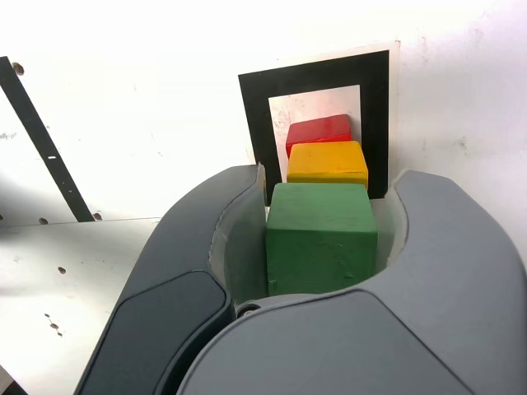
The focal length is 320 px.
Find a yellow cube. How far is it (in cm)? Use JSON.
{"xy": [315, 162], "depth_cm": 16.8}
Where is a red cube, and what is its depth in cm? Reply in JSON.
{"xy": [333, 127], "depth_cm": 20.3}
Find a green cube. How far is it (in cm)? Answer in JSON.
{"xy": [311, 257], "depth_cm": 11.7}
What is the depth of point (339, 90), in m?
0.213
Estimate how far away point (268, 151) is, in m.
0.244
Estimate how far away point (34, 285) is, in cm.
37.7
